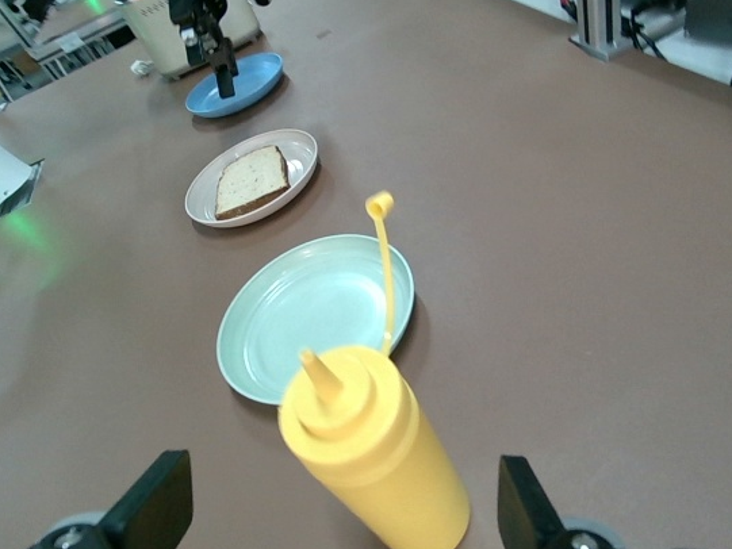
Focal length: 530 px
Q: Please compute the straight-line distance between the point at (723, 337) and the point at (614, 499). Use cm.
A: 14.6 centimeters
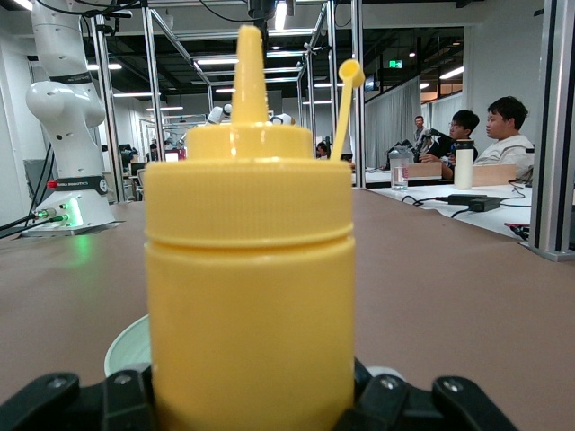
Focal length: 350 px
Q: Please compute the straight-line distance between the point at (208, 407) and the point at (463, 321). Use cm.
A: 34.0 centimeters
